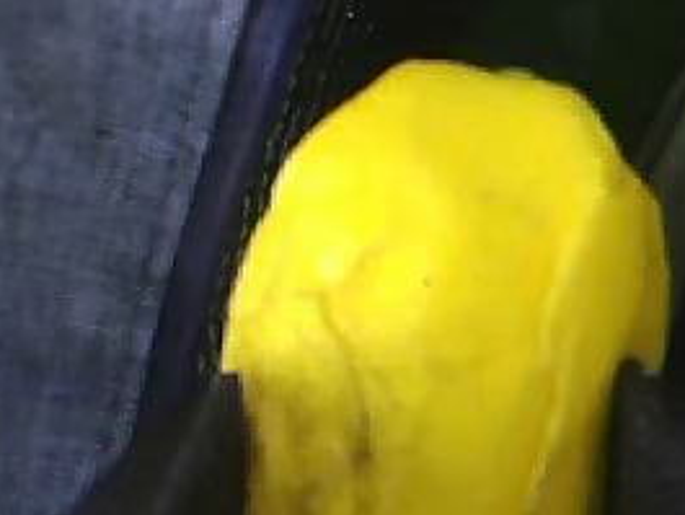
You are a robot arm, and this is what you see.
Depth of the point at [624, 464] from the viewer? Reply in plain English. Close to 0.107 m.
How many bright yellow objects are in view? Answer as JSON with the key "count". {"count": 1}
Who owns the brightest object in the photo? The photo can't tell that.
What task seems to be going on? A gripper seems to be holding or reaching for a smooth yellow object, though the exact task isn't clear.
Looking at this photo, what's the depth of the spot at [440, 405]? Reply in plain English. Somewhere near 0.106 m.
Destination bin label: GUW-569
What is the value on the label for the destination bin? The destination bin's label is GUW-569.
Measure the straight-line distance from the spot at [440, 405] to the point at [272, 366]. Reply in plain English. The distance is about 0.016 m.
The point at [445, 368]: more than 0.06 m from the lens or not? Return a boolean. true
